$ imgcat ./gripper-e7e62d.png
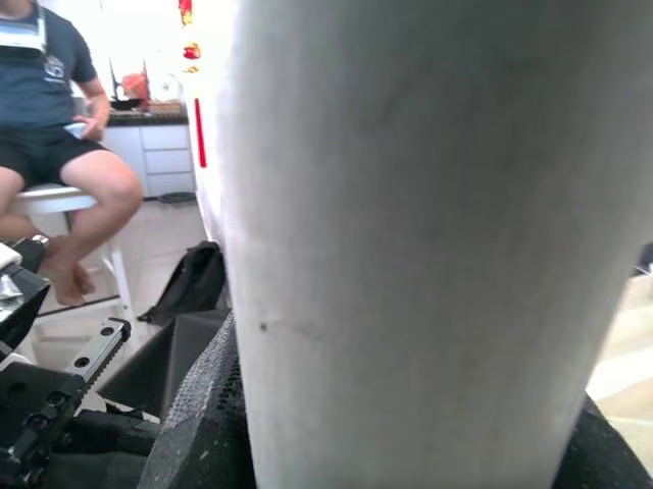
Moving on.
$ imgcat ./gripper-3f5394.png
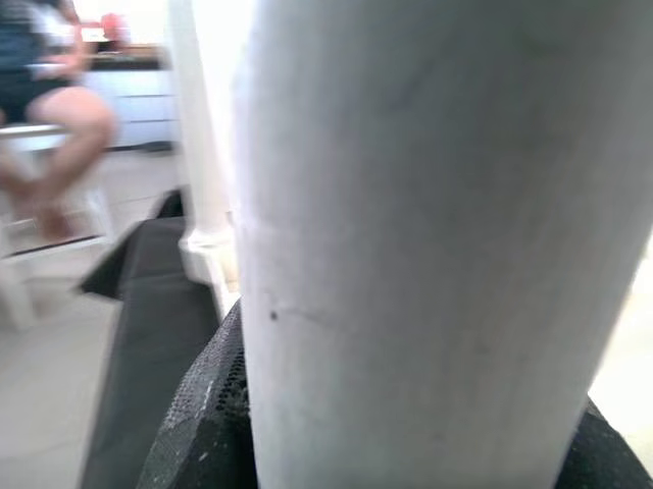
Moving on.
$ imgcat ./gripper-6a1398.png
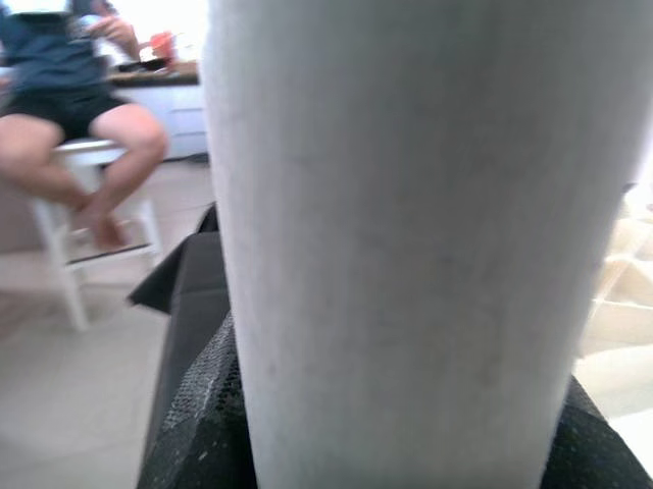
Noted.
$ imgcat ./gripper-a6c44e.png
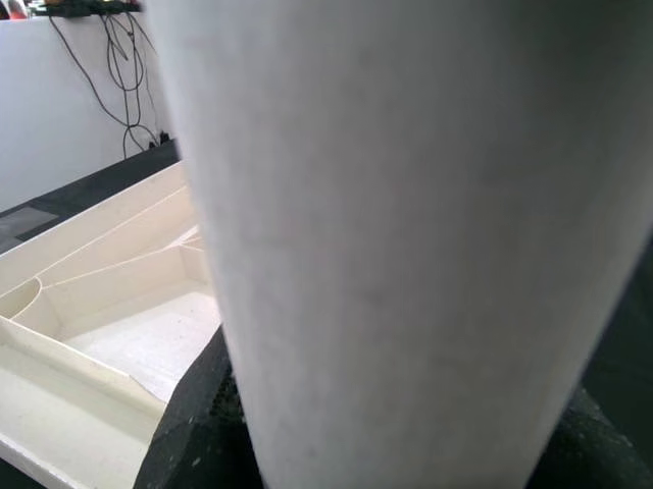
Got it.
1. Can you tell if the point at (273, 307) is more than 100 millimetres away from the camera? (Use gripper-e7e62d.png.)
no
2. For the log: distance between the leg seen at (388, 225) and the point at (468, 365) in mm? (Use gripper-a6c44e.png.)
22
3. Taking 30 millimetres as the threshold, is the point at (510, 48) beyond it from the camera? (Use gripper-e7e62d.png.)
yes
